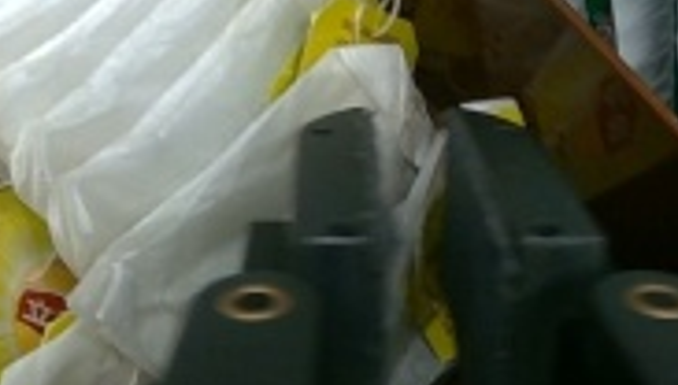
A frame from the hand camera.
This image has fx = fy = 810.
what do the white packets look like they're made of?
They look like thin paper or a similar translucent sheet material.
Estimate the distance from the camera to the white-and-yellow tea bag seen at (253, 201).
Approximately 10.5 cm
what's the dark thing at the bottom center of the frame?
the gripper's fingers
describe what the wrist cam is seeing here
A dark two-finger gripper is reaching in among white, thin-looking packets with yellow pieces around them, next to a brown box-like edge.
